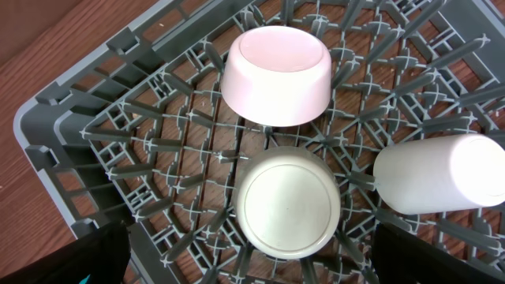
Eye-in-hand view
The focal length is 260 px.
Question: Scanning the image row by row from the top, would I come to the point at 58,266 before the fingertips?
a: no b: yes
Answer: a

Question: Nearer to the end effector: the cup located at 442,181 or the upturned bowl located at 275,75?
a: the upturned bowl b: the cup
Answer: a

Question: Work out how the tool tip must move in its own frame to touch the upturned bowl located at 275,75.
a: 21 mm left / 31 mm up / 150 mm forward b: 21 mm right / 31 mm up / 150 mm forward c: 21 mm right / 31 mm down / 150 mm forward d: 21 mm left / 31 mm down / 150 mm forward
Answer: b

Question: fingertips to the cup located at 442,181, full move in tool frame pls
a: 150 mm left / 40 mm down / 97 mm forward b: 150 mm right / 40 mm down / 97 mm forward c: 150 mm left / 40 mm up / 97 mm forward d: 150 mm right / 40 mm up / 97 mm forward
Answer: b

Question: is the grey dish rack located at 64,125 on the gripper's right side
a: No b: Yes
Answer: a

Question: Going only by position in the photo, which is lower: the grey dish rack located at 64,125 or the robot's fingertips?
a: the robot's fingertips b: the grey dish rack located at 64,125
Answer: a

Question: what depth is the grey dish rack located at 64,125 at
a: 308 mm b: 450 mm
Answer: a

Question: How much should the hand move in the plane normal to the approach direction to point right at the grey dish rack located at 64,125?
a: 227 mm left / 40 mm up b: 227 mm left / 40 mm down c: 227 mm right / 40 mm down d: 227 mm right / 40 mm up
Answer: b

